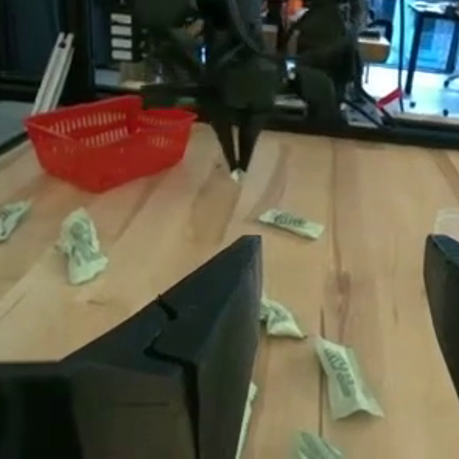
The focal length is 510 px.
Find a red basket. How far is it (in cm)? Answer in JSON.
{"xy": [94, 157], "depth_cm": 47.6}
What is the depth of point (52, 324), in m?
0.328
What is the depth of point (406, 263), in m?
0.441
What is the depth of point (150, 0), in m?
0.392
